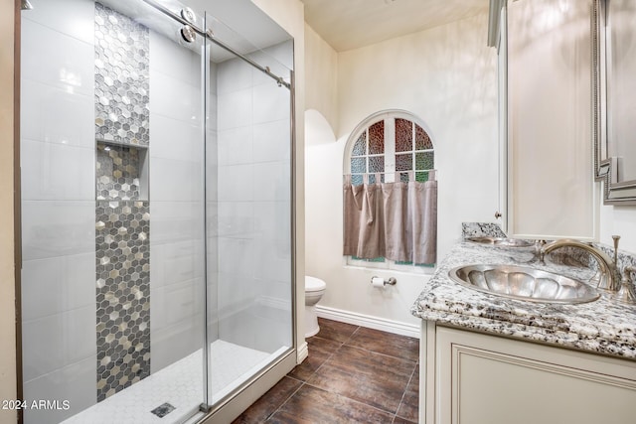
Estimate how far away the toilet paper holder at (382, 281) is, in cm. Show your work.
Edge pixels: (370, 281), (396, 282)
Physical size ≈ 24.3 cm
Size in pixels = sqrt((396 - 370)^2 + (282 - 281)^2) = 26 px
Focal length ≈ 290 px
Distance = focal length * physical size / size in pixels = 290 * 24.3 / 26 = 271.0 cm
